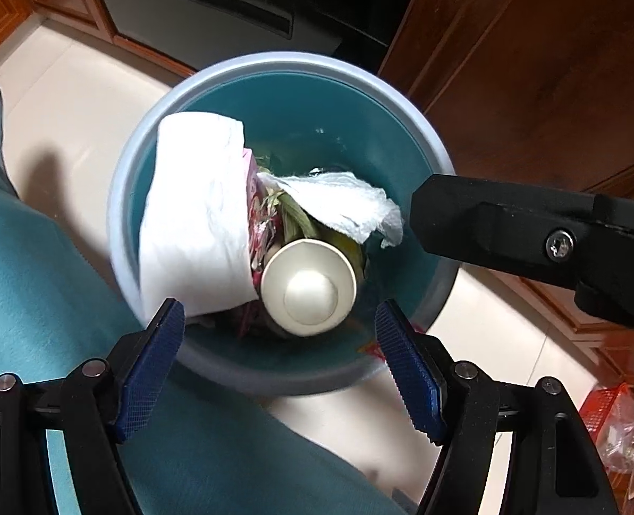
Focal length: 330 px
Comparing the white paper cup at (308, 292) with the folded white paper towel at (196, 217), the object at greater depth is the white paper cup.
Of pixel (129, 234) and the crumpled tissue at (340, 202), the one nearer the lens is pixel (129, 234).
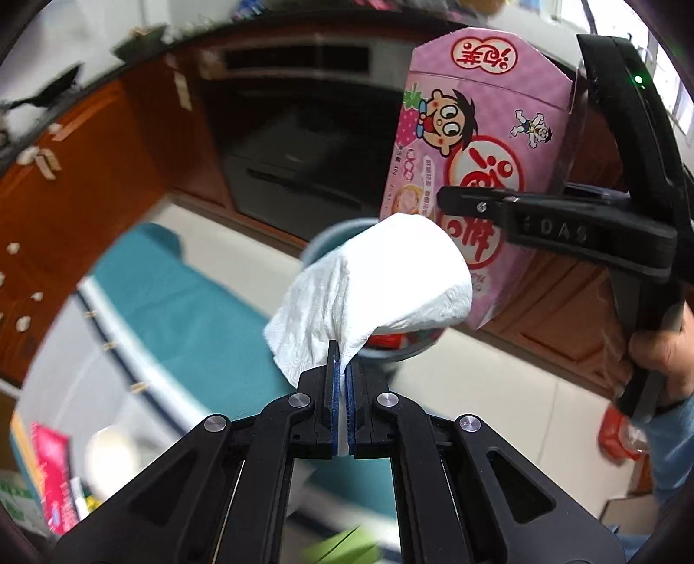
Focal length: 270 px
Comparing the crumpled white paper towel at (381, 281) with pixel (213, 107), the object at greater depth is pixel (213, 107).
Of pixel (258, 151) and pixel (139, 292), the one nearer the lens is pixel (139, 292).
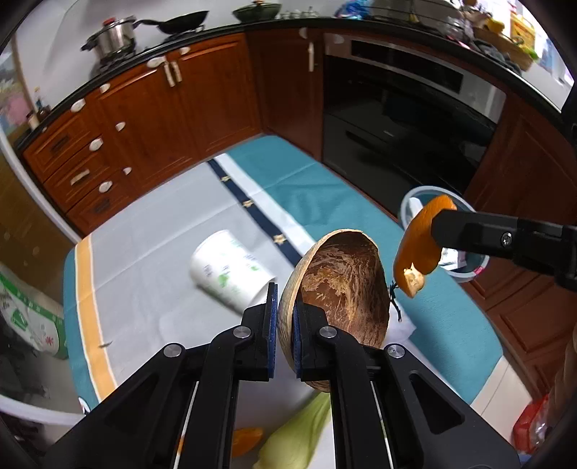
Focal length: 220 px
Comparing the oven at (407, 108) with the grey trash bin at (409, 207), the object at greater depth is the oven.
Of the white paper cup at (230, 271) and the peel at (420, 245), the one nearer the lens is the peel.
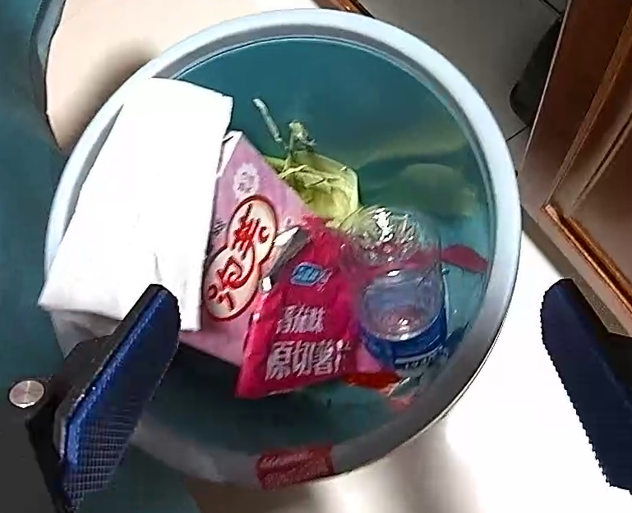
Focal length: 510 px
Comparing the light blue round trash bin at (498, 152) with the pink snack box at (243, 250), the object at greater depth is the pink snack box.
Of the white tissue at (153, 193) and the red snack packet at (292, 341), the one nearer the lens is the white tissue.
